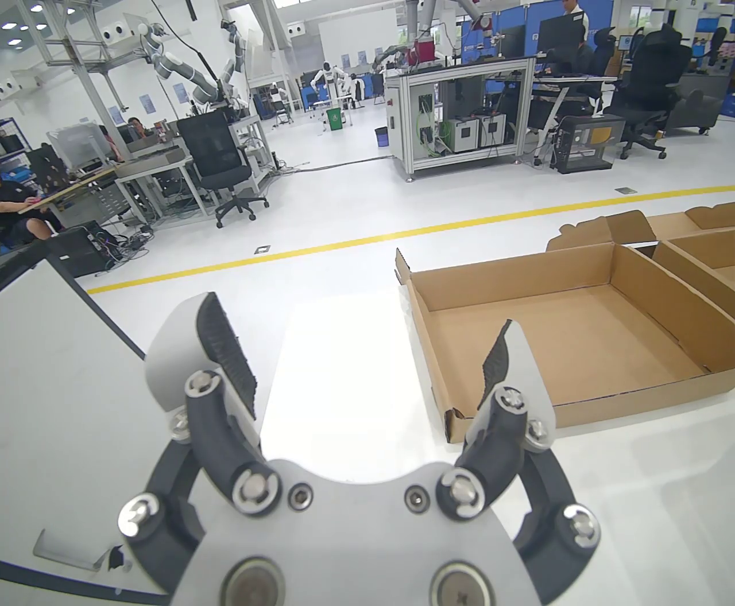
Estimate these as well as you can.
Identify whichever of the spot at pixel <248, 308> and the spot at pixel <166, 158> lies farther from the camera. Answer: the spot at pixel <166, 158>
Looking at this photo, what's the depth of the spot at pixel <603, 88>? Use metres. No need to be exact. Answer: 2.3 metres
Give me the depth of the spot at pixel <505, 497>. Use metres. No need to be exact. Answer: 0.2 metres
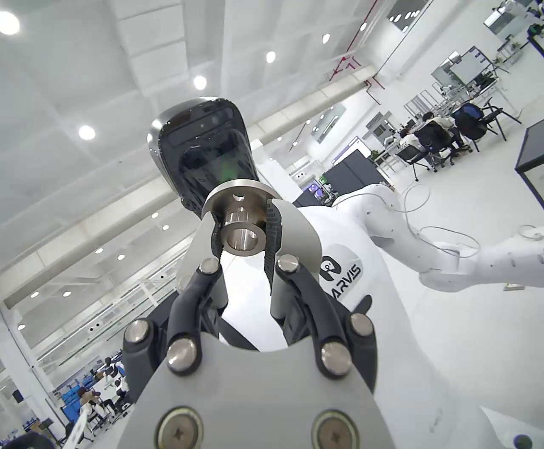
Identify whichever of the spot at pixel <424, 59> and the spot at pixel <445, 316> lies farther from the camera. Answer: the spot at pixel <424, 59>
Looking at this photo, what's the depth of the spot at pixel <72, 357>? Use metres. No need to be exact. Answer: 5.0 metres
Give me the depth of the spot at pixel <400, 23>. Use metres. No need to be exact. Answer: 5.0 metres
